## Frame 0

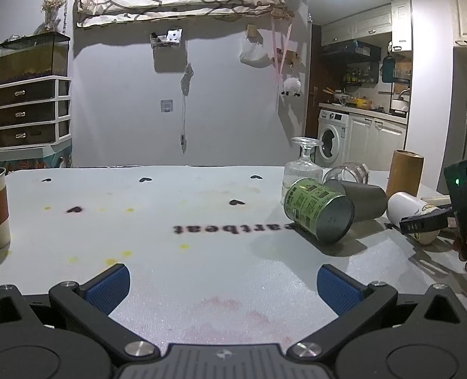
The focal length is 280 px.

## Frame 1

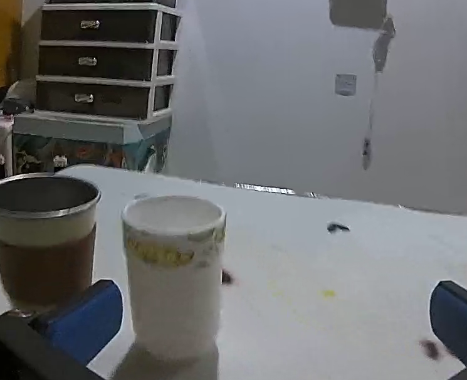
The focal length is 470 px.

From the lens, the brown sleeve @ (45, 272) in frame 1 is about 0.264 m away.
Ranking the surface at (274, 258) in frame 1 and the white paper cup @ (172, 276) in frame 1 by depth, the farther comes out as the surface at (274, 258) in frame 1.
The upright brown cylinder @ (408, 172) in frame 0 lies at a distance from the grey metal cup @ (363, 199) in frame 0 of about 0.149 m.
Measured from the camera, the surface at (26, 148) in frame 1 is 1.048 m away.
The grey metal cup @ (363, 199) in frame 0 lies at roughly 0.404 m from the camera.
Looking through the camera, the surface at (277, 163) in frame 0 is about 1.348 m away.
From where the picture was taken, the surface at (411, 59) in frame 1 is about 1.085 m away.
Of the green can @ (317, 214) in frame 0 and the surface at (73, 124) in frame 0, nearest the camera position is the green can @ (317, 214) in frame 0.
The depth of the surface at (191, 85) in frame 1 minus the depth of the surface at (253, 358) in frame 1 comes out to 0.932 m.
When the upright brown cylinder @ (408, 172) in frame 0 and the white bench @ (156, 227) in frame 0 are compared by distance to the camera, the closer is the white bench.
